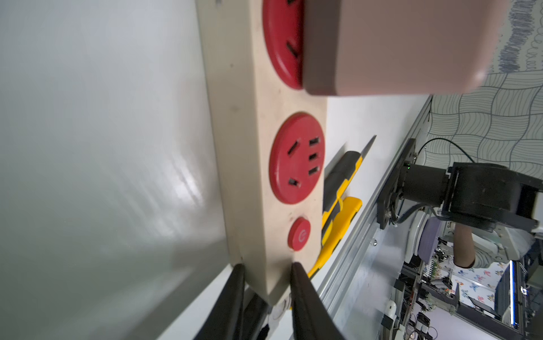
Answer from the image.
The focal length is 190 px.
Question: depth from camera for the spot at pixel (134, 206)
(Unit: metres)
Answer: 0.064 m

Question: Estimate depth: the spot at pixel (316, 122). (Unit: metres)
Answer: 0.076 m

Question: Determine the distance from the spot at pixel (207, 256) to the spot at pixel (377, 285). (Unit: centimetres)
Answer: 47.7 cm

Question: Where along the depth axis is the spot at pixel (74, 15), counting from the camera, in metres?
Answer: 0.045 m

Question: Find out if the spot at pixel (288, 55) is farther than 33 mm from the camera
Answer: Yes

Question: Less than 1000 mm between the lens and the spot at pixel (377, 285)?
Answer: Yes

